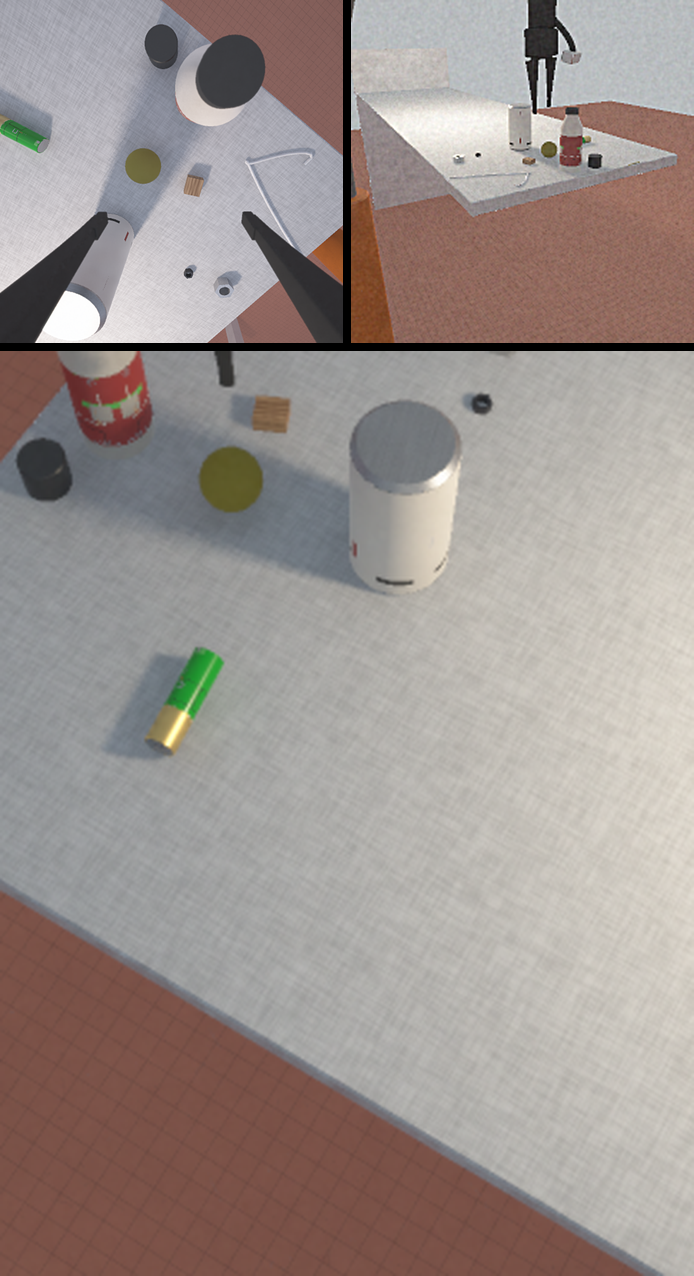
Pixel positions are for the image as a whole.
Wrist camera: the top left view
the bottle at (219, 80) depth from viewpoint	8.5 centimetres
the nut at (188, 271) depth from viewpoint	28.6 centimetres
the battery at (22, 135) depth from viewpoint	21.9 centimetres
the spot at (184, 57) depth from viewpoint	20.9 centimetres
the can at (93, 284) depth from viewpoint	16.2 centimetres
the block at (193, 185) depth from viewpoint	24.1 centimetres
